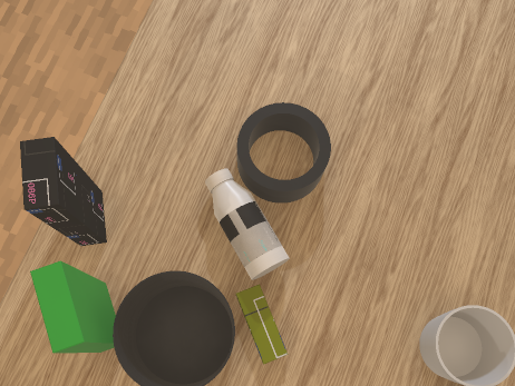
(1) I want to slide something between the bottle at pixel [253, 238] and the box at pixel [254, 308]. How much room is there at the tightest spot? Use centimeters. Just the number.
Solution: 0.7
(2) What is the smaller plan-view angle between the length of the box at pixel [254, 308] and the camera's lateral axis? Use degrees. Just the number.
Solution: 68
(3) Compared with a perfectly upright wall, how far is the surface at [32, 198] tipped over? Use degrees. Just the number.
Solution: 90
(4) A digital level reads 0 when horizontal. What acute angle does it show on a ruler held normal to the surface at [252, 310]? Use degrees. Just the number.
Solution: 90
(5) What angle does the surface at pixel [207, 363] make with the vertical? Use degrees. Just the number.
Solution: 90
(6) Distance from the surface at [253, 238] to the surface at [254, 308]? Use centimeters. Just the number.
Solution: 7.6
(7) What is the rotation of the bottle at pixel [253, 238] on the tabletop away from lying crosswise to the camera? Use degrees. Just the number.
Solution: 60
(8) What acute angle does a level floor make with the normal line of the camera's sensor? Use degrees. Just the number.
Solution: 74
